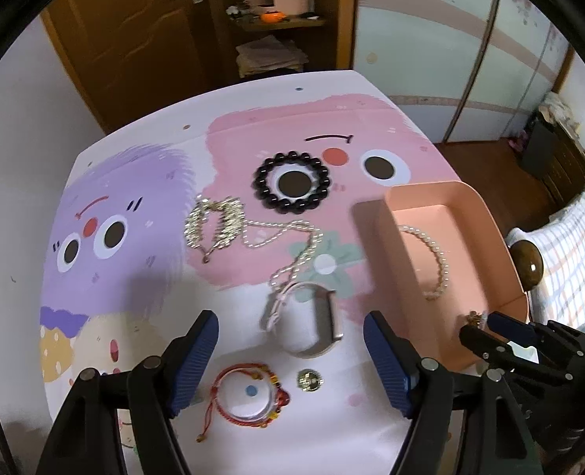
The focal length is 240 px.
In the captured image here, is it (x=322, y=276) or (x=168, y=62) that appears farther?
(x=168, y=62)

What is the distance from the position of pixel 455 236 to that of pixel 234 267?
24.6 centimetres

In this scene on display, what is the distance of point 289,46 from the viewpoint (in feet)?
2.960

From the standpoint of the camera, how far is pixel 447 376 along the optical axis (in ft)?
0.196

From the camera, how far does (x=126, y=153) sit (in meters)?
0.335

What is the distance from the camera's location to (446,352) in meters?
0.176

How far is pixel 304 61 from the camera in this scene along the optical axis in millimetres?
885

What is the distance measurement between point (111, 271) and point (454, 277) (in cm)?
39.1

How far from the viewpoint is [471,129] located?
3.797 ft

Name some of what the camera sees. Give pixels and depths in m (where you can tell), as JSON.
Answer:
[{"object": "red cord bracelet", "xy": [250, 395]}, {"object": "tangled silver chain", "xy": [215, 222]}, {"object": "long pearl necklace", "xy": [316, 237]}, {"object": "small gold brooch", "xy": [310, 380], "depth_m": 0.178}, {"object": "bench", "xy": [250, 104], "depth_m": 0.367}, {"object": "pale-strapped smartwatch", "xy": [313, 320], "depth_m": 0.203}]

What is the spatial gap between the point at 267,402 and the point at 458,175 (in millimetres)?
1485

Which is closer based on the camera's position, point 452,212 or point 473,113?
point 452,212

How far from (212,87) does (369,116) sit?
124.9 centimetres

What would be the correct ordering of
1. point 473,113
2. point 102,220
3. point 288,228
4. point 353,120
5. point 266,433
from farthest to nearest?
point 473,113, point 353,120, point 102,220, point 288,228, point 266,433

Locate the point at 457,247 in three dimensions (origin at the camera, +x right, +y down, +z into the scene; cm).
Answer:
(18.5, 0.8, 22.7)

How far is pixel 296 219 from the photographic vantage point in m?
0.252

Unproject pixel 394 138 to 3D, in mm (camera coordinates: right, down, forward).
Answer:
(150, -149, 315)

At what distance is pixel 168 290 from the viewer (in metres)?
0.220
